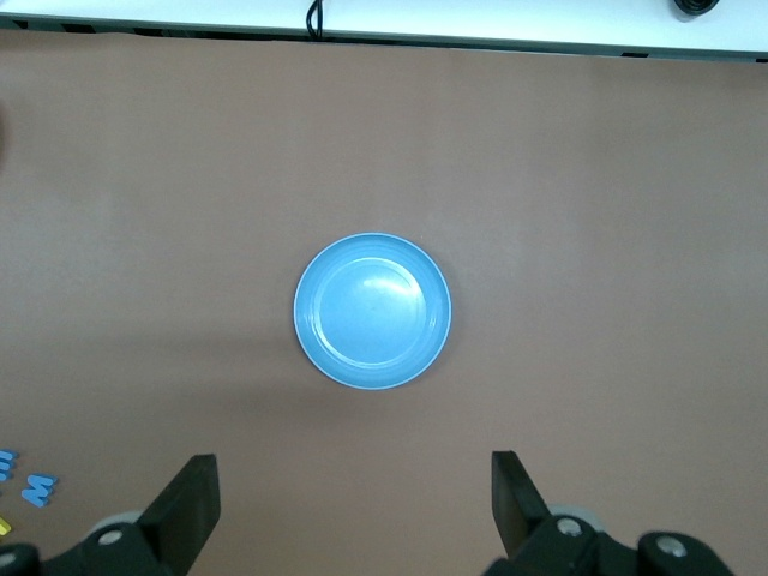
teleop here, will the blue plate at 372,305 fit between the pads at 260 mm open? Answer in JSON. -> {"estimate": true}
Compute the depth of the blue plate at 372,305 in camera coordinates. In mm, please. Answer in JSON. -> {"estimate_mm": 602}
